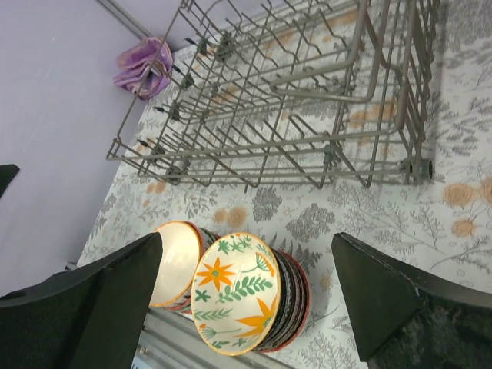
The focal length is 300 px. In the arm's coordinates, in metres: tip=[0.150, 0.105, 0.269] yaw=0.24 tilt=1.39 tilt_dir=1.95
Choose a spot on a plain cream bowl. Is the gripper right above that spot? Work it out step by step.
Plain cream bowl: at (177, 257)
Spot straight below the gripper: (387, 290)
Offset right in the image ≈ -0.002 m
Offset up in the image ≈ -0.023 m (as if seen from straight overhead; perspective puts the point's pixel above the landing spot)
Image right, in the arm's axes = (cos(yaw), sin(yaw)) = (cos(0.24), sin(0.24)) = (0.971, 0.238)
Image up, in the arm's axes = (-sin(yaw), cos(yaw)) = (-0.238, 0.971)
Move = offset right · image right + offset up · image up = -0.002 · (0.971, 0.238) + (-0.023) · (-0.238, 0.971) = (0.004, -0.023) m
Target = tip + move = (0.150, 0.105) + (0.004, -0.023) = (0.154, 0.082) m
Distance to move = √(0.004² + (-0.023)²) = 0.023 m
Lined up (within 0.02 m)? 0.023 ≥ 0.02, so no
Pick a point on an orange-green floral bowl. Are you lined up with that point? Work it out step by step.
Orange-green floral bowl: at (235, 293)
Spot straight below the gripper: (387, 290)
Offset right in the image ≈ -0.157 m
Offset up in the image ≈ 0.001 m
Image right, in the arm's axes = (cos(yaw), sin(yaw)) = (cos(0.24), sin(0.24)) = (0.971, 0.238)
Image up, in the arm's axes = (-sin(yaw), cos(yaw)) = (-0.238, 0.971)
Move = offset right · image right + offset up · image up = -0.157 · (0.971, 0.238) + 0.001 · (-0.238, 0.971) = (-0.153, -0.036) m
Target = tip + move = (0.150, 0.105) + (-0.153, -0.036) = (-0.003, 0.069) m
Distance to move = √((-0.153)² + (-0.036)²) = 0.157 m
Lined up (within 0.02 m)? 0.157 ≥ 0.02, so no
